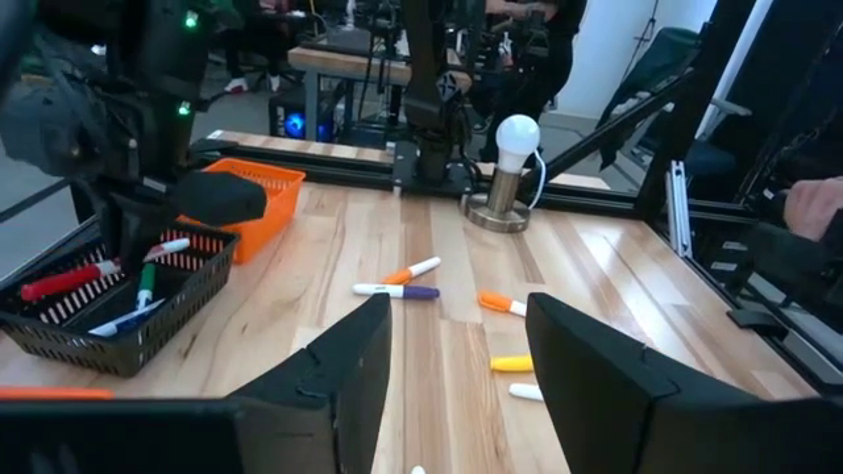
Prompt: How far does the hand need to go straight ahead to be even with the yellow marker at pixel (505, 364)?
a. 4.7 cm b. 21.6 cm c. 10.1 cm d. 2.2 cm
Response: b. 21.6 cm

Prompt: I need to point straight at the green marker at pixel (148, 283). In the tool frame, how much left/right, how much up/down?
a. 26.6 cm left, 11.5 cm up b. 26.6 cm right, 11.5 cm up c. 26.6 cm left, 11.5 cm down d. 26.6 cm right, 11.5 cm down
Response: c. 26.6 cm left, 11.5 cm down

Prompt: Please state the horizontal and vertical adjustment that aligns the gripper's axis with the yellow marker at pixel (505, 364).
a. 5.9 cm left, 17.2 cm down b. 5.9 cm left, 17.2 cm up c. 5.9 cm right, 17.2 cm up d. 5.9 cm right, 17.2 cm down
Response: d. 5.9 cm right, 17.2 cm down

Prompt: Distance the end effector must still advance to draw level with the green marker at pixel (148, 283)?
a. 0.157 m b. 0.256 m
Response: b. 0.256 m

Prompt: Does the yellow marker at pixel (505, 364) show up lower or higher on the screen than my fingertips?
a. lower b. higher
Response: a. lower

